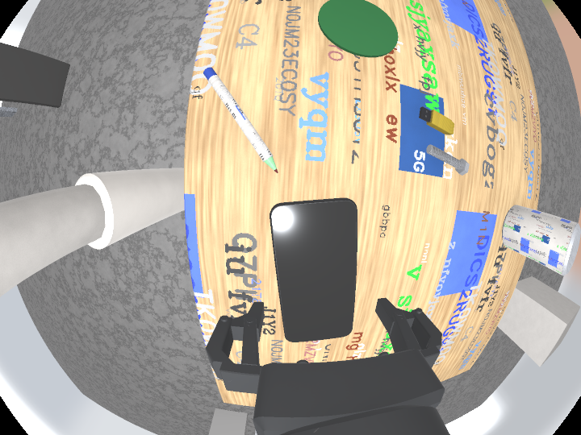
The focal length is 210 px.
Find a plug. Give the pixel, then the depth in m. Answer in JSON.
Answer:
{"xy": [436, 121], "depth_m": 0.158}

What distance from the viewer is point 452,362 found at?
0.841 feet

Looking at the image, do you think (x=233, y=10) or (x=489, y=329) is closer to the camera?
(x=233, y=10)

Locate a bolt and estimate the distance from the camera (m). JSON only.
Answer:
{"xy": [449, 159], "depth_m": 0.165}

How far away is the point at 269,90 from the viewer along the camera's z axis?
0.535 feet

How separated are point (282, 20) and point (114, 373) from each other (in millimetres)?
2974

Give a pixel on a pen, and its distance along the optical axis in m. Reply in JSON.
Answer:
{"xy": [240, 118], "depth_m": 0.159}

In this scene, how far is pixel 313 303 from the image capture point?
20.0 centimetres

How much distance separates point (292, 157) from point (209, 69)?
4.47 inches

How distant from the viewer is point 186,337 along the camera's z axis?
110.1cm

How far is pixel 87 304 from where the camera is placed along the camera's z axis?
1.080 metres

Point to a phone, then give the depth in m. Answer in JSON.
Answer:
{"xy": [315, 267], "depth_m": 0.191}

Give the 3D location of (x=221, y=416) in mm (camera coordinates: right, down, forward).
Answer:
(-629, 1812, 1253)

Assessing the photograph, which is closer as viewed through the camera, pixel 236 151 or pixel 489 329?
pixel 236 151

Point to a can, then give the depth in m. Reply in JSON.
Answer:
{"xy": [522, 234], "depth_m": 0.155}

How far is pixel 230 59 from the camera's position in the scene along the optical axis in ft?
0.506

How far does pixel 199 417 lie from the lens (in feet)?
4.664

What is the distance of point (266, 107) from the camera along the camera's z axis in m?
0.167

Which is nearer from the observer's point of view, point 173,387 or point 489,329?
point 489,329

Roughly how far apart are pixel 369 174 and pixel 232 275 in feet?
0.535

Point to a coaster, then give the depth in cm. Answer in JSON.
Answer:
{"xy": [357, 27], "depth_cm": 14.3}

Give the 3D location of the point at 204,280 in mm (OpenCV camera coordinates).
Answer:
(-90, 66, 203)

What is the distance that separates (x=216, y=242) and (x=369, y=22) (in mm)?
274
